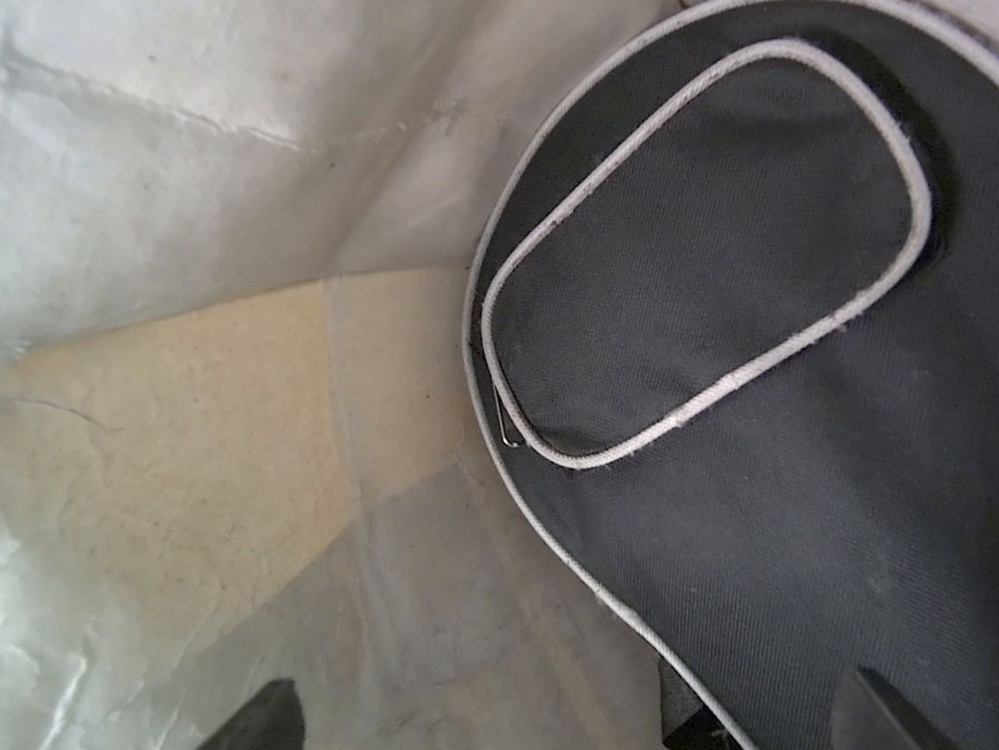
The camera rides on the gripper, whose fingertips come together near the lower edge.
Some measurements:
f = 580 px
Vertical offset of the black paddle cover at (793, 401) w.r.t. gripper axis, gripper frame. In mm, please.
7 millimeters up

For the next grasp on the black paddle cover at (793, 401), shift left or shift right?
Right

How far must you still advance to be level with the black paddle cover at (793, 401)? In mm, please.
Around 96 millimeters

